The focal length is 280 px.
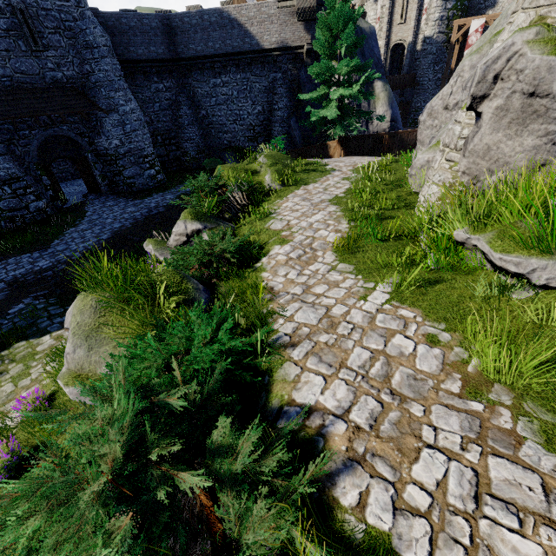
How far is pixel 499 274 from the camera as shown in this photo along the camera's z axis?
4227 millimetres

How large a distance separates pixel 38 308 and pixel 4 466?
19.8 feet

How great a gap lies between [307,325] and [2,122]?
2112cm

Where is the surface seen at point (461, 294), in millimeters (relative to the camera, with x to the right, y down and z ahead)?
(2804, 259, 4242)

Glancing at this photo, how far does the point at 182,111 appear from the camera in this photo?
77.4 ft

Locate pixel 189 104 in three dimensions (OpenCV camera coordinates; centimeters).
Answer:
(-747, -1469, 2356)

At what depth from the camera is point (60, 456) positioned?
214 cm

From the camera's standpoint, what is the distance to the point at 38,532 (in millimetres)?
1704

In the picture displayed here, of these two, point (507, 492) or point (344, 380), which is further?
point (344, 380)

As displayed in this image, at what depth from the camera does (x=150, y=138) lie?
2142 cm

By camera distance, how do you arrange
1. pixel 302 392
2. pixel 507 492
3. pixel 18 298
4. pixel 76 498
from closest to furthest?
pixel 76 498
pixel 507 492
pixel 302 392
pixel 18 298

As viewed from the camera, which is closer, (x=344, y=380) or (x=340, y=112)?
(x=344, y=380)

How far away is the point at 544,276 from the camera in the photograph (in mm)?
3520

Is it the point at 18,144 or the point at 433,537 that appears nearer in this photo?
the point at 433,537

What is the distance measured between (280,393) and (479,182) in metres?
5.85

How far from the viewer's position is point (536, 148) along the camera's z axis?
4.57 m

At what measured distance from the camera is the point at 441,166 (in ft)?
21.3

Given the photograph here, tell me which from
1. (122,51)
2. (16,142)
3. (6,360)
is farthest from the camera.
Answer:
(122,51)

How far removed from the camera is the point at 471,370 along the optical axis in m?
3.21

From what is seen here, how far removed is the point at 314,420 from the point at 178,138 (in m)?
27.4

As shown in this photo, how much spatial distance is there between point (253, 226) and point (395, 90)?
97.7ft

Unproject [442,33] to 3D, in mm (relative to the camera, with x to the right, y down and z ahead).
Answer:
(17377, -25813, 29344)

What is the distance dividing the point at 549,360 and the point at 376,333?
1.80 m
